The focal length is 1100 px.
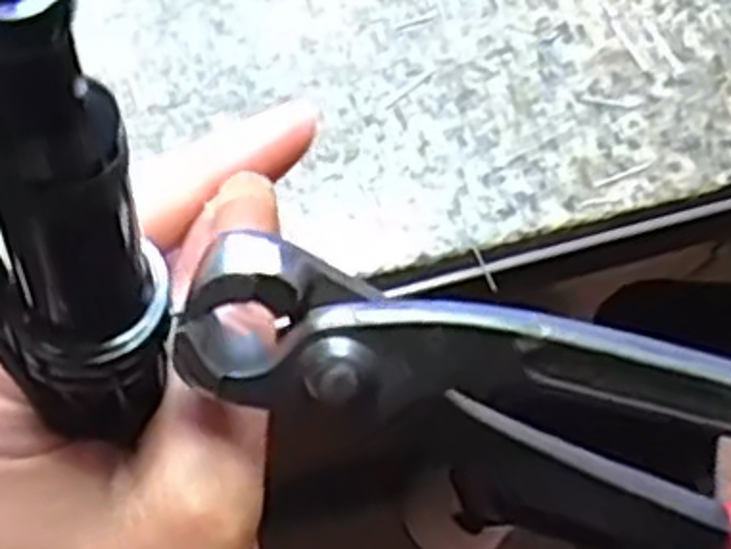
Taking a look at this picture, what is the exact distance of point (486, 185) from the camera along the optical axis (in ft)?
1.194

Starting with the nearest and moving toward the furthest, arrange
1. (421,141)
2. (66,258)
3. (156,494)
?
(66,258) → (156,494) → (421,141)

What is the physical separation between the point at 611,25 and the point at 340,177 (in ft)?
0.370

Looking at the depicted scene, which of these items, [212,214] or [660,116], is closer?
[212,214]

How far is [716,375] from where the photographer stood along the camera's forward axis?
165 millimetres

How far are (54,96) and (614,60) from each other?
0.965 ft

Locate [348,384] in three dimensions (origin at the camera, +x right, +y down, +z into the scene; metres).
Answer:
(-0.003, 0.016, 0.159)

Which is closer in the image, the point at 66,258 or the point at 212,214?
the point at 66,258

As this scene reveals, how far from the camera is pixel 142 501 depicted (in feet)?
0.554

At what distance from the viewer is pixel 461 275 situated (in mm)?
357

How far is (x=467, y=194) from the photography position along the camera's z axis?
1.193 ft

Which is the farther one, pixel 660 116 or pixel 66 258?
pixel 660 116

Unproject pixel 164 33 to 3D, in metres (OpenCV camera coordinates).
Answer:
(-0.070, -0.083, 0.373)

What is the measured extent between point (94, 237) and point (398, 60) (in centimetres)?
25.2

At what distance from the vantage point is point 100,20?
0.371m

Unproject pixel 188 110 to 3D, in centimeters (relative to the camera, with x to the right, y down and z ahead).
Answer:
(-5.9, -5.5, 36.5)

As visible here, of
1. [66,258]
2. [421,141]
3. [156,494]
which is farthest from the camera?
[421,141]

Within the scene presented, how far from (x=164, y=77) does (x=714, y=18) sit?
0.192 m

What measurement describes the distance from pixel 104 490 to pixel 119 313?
34mm

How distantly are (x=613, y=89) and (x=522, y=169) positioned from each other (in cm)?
4.5

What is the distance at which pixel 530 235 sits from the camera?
360 mm

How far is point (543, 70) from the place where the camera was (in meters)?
0.381

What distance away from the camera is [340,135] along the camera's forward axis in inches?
14.38
